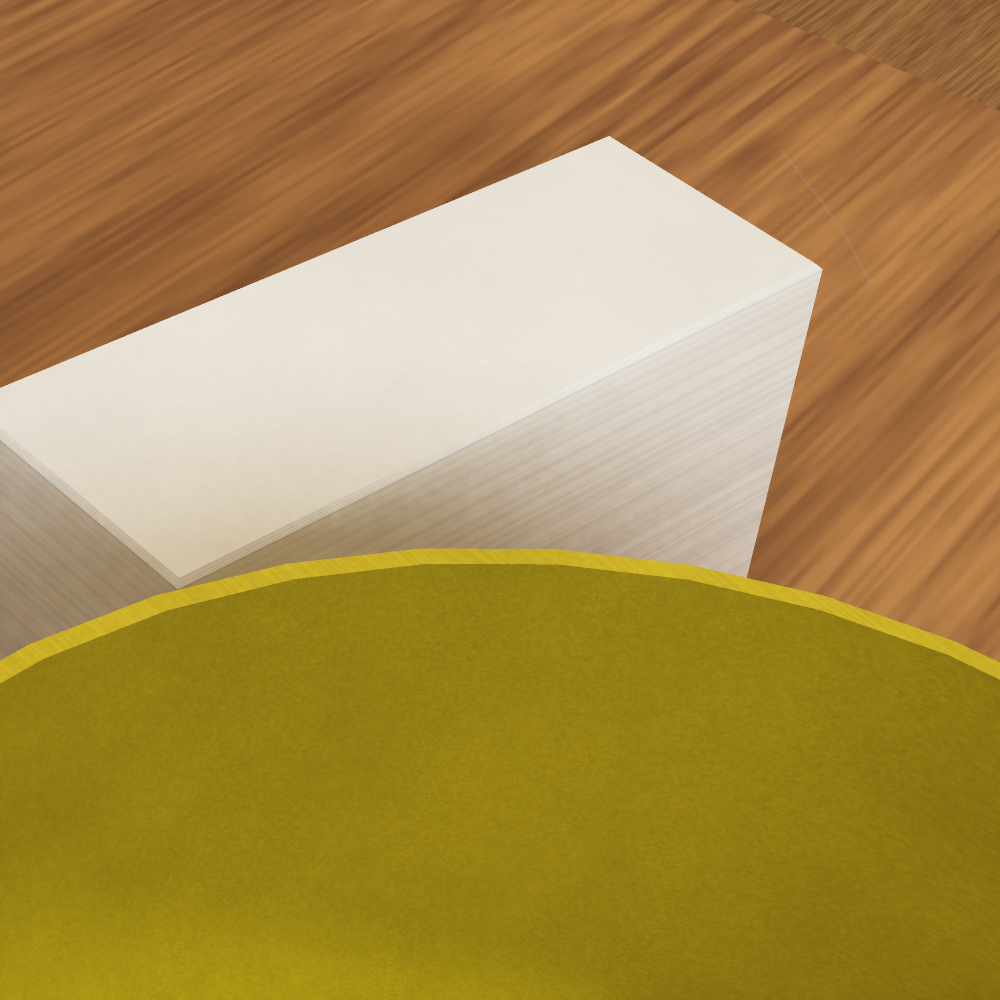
[request] Quick one: depth of the point at 25,626?
A: 8 inches B: 31 inches C: 4 inches D: 16 inches
[reply] D
[request] How far into the scene is the point at 678,681, counting from the camera?
A: 9 inches B: 13 inches
[reply] B
[request] Depth reading at the point at 498,366?
A: 8 inches B: 33 inches C: 16 inches D: 67 inches
[reply] C
[request] How far from the camera would you say the point at 469,534 is?
A: 16 inches B: 46 inches C: 28 inches
[reply] A
[request] Estimate how far the point at 453,189 lies from the point at 25,626 in the physical scene.
A: 9 inches B: 19 inches C: 28 inches D: 13 inches
[reply] A
